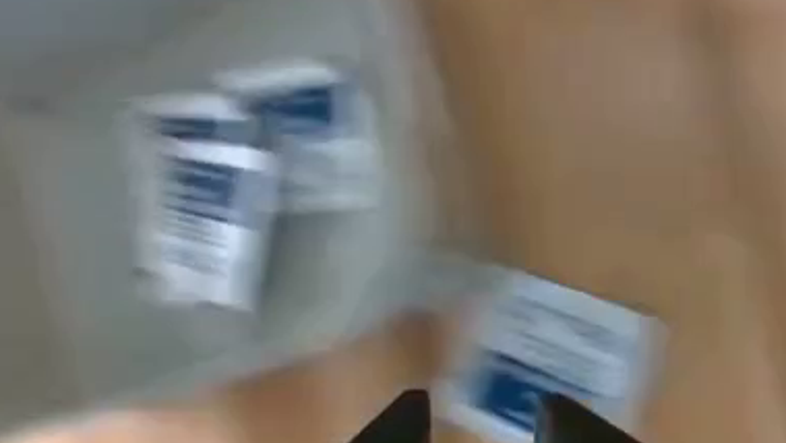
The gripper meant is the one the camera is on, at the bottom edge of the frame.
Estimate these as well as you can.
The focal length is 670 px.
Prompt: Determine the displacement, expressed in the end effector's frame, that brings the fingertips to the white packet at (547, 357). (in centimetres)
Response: right by 2.4 centimetres; down by 2.3 centimetres; forward by 8.4 centimetres

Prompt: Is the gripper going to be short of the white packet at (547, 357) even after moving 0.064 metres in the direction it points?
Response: yes

